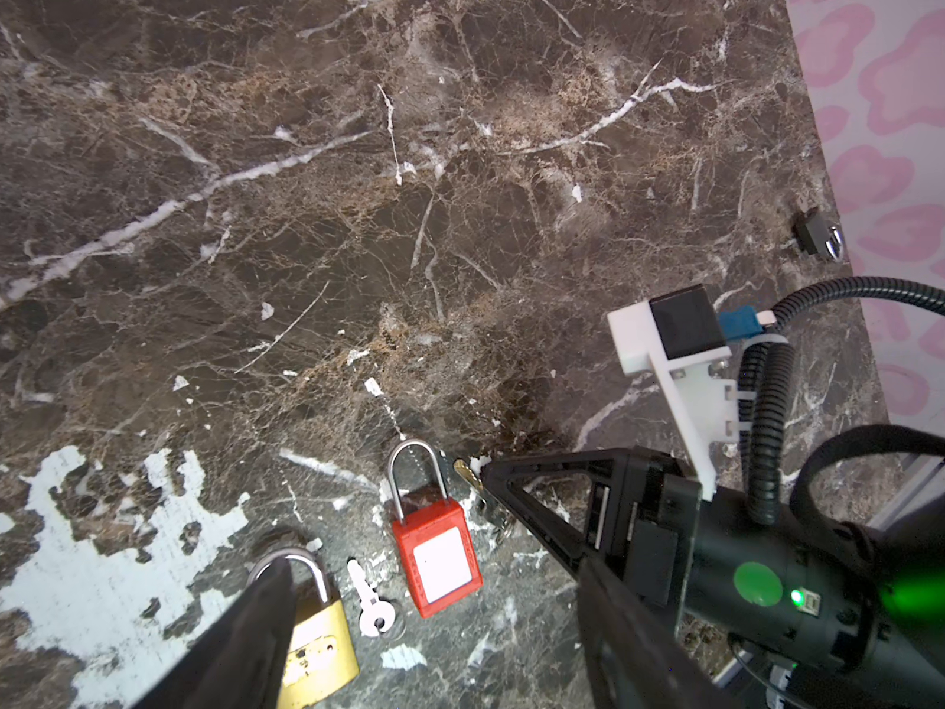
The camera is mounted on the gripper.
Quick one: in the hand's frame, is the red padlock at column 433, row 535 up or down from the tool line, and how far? down by 9.1 cm
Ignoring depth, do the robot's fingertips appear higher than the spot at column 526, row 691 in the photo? yes
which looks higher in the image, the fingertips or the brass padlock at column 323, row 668 the fingertips
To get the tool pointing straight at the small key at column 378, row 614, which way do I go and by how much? left by 2.8 cm / down by 13.4 cm
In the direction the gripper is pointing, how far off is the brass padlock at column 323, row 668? 5.0 cm
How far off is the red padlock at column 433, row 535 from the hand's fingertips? 12.8 cm
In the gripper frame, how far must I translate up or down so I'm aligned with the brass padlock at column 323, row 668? down by 13.1 cm
